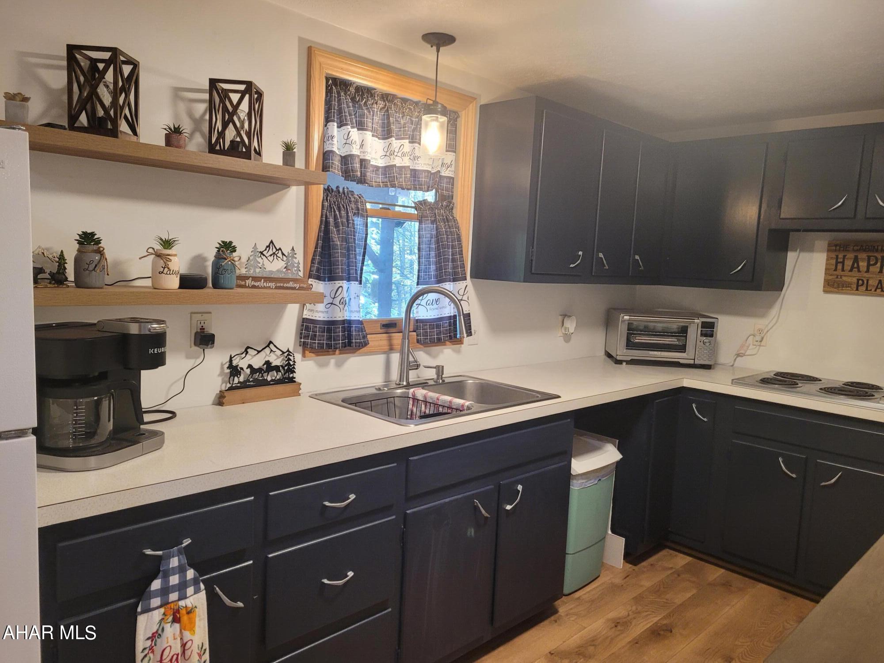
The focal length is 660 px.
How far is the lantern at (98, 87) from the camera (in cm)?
176.2
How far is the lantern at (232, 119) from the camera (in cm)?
208.6
